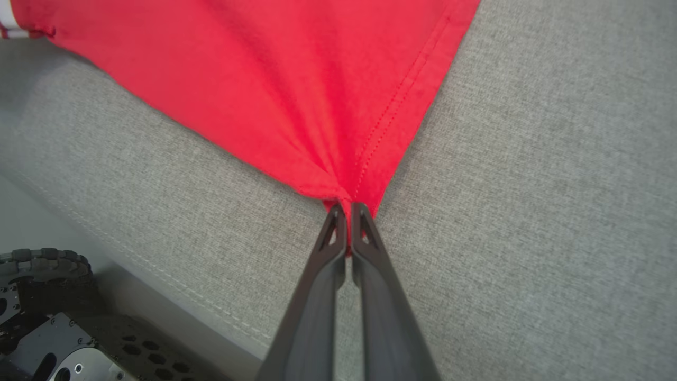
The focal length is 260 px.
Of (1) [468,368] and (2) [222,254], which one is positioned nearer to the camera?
(1) [468,368]

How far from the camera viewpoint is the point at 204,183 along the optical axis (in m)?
0.14

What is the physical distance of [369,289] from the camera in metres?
0.07

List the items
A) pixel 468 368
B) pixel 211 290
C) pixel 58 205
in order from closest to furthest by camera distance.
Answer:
pixel 468 368
pixel 211 290
pixel 58 205

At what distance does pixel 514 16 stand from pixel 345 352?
8.01 inches

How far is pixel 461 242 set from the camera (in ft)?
0.39

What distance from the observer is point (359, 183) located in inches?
4.80

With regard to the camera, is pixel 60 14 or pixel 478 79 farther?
pixel 60 14

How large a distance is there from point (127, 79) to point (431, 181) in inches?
7.56

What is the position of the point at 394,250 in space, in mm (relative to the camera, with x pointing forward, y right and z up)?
(121, 26, -29)

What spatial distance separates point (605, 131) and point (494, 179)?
0.207 ft

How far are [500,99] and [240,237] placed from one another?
15.1cm

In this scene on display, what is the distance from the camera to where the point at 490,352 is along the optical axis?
109 millimetres

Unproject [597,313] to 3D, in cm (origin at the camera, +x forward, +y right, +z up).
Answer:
(10.5, 11.0, -5.4)

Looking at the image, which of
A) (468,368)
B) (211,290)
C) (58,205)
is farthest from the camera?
(58,205)

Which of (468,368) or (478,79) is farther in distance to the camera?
(478,79)

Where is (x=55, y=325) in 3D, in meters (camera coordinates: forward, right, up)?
(0.298, -0.348, -0.170)

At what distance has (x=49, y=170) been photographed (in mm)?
163

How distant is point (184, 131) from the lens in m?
0.15

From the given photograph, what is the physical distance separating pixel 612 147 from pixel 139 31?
0.28 metres

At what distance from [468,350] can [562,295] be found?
0.153ft

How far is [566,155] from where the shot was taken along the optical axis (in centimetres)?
12.2

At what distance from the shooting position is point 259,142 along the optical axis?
0.447 feet
